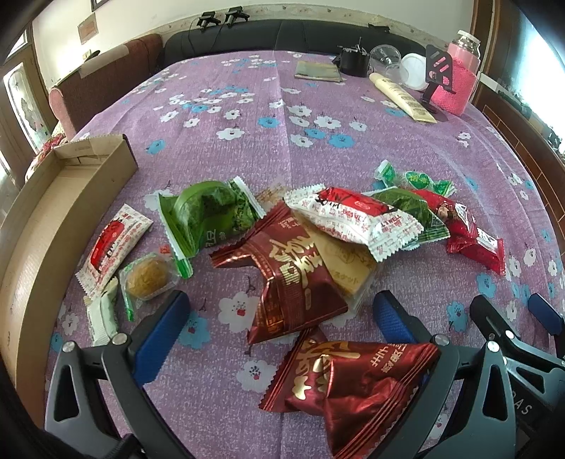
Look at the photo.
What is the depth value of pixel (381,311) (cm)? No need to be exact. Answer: 10 cm
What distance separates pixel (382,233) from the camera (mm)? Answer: 86 mm
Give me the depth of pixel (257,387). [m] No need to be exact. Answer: 0.09 m
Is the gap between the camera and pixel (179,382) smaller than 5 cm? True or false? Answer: false
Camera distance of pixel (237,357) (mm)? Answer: 93 mm
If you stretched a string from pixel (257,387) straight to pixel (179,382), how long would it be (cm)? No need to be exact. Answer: 4 cm
